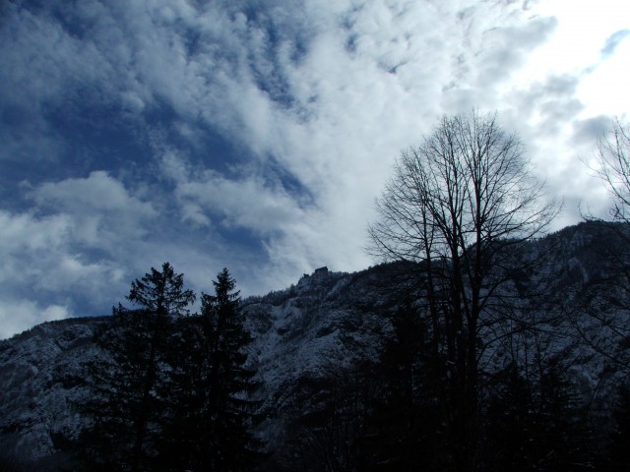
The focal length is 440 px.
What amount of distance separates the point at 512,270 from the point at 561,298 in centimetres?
216

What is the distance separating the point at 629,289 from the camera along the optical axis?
801cm

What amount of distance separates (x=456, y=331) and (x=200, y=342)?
1457 centimetres

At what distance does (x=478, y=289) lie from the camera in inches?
353

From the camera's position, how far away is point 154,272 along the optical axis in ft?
64.4

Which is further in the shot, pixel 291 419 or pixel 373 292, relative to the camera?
pixel 291 419

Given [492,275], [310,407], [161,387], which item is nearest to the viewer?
[492,275]

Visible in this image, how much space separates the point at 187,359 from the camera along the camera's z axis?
2019cm

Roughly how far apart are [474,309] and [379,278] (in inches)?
104

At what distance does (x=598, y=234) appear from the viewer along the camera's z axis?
9375mm

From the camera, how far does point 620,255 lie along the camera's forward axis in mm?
8719

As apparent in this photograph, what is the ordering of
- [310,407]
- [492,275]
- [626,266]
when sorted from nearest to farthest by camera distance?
[626,266], [492,275], [310,407]

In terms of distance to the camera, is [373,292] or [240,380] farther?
[240,380]

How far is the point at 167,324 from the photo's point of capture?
18.9m

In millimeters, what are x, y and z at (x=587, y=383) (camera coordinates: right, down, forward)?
(44104, 23847, 71312)

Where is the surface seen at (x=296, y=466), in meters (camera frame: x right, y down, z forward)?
(-1.25, 15.89, 30.30)

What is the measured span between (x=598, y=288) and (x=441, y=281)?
3151mm

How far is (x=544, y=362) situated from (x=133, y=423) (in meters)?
16.9

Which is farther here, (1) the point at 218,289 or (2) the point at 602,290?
(1) the point at 218,289

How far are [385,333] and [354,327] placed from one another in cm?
108

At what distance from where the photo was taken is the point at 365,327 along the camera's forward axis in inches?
410

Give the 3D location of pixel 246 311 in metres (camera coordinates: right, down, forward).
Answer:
(-3.85, 4.24, 24.75)

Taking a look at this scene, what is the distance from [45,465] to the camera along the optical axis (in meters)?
39.1
